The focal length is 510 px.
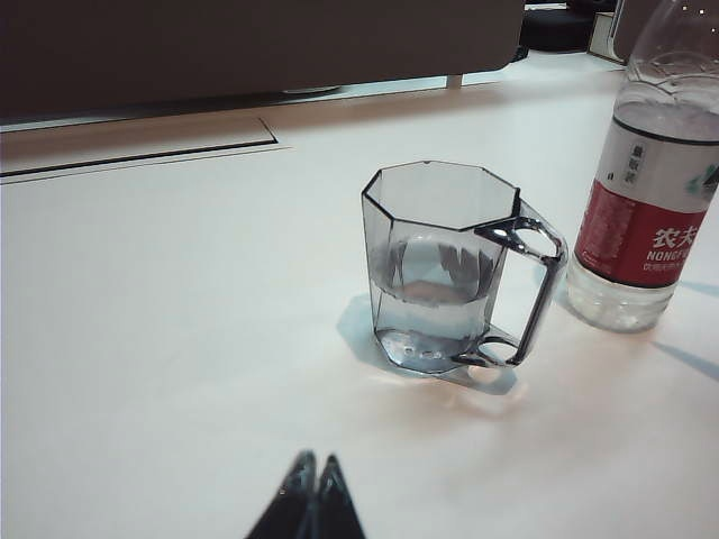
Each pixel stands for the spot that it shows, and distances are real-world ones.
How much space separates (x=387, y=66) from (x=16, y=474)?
2.091 feet

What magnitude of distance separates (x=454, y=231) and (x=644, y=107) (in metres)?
0.125

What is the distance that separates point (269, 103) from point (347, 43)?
0.134 metres

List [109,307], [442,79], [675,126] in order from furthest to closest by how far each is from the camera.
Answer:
[442,79]
[109,307]
[675,126]

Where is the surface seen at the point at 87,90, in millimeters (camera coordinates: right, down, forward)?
(-328, -210, 596)

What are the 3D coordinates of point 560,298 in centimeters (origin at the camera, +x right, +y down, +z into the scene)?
(13.4, 1.9, 35.9)

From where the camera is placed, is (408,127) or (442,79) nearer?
(408,127)

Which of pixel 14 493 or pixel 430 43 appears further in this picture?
pixel 430 43

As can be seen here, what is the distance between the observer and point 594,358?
0.310 metres

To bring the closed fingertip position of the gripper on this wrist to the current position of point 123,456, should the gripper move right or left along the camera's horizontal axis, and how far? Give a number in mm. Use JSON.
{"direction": "left", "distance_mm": 110}

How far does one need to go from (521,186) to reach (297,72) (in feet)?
1.143

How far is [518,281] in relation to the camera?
374 mm

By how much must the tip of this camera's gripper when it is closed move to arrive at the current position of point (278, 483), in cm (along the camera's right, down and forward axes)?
(-3.3, 6.1, 14.4)

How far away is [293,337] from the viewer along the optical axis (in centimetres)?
32.0

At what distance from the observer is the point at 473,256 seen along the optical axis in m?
0.246

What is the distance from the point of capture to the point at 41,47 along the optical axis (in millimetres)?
554

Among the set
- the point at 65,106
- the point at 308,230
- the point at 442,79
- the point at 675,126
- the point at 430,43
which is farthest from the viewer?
the point at 442,79

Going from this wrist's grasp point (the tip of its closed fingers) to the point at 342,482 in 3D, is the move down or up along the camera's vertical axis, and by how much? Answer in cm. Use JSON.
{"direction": "down", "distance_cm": 6.1}

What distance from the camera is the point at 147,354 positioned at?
12.05 inches

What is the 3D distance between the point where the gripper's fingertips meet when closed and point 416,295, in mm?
175

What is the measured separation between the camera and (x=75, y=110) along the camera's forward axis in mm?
609

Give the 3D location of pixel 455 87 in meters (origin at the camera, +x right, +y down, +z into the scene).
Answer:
(0.132, -0.282, 0.784)

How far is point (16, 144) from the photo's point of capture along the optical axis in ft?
1.868

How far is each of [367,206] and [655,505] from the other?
19.2 centimetres

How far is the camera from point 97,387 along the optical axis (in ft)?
0.933

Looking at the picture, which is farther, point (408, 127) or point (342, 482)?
point (408, 127)

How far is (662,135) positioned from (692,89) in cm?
2.5
